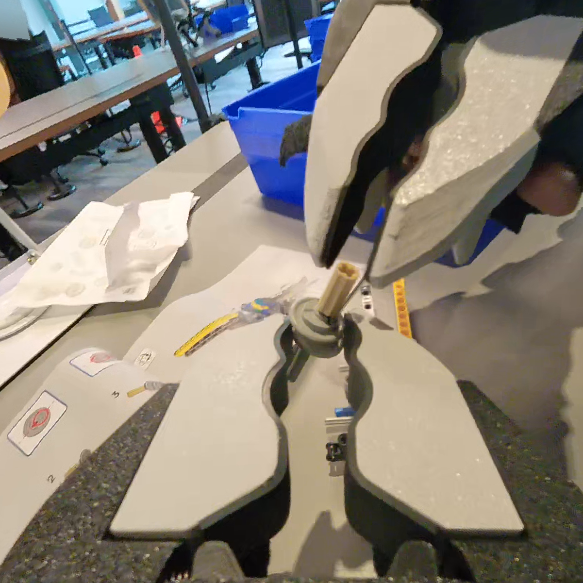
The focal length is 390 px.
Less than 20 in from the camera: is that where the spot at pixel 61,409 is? Yes
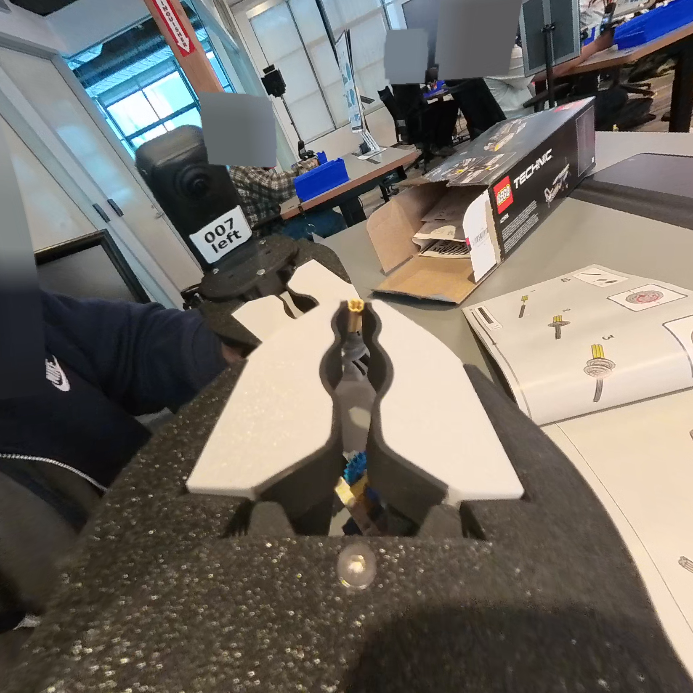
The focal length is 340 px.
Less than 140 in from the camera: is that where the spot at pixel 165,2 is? Yes
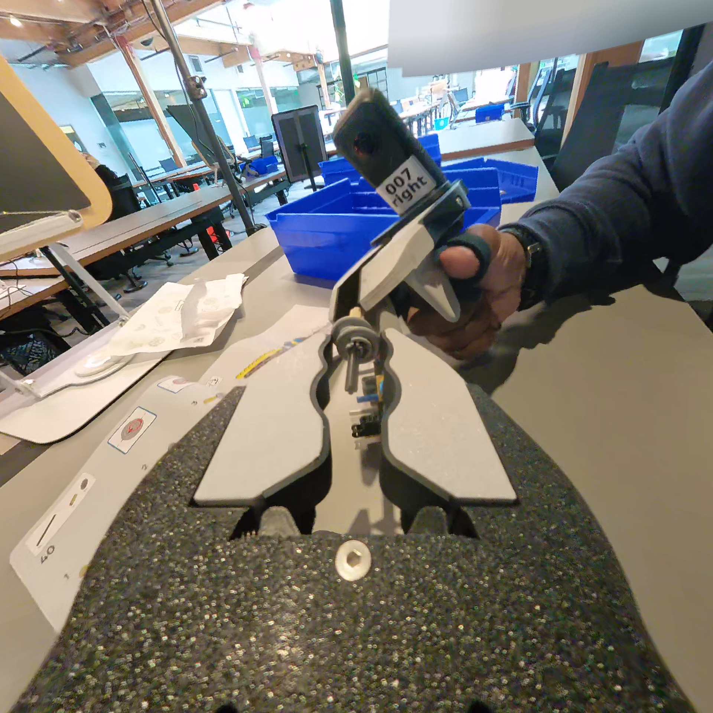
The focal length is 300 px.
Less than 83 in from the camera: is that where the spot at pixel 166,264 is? No
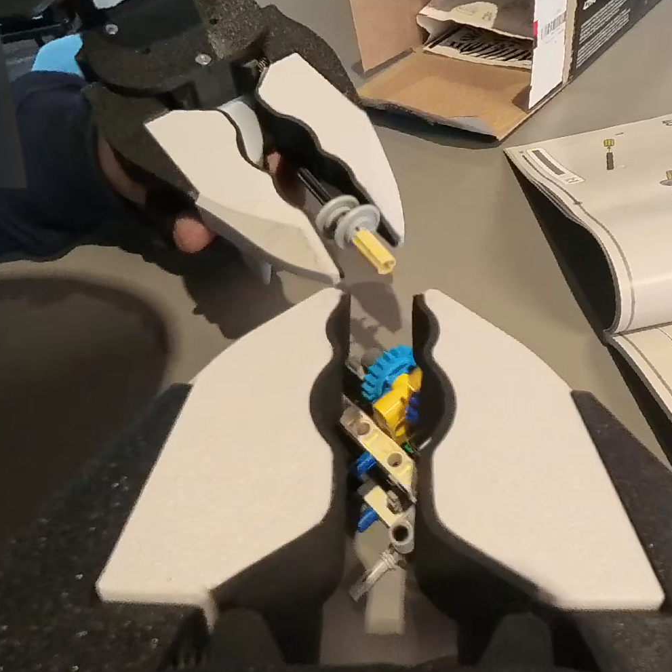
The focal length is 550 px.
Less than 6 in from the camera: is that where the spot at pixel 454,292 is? No
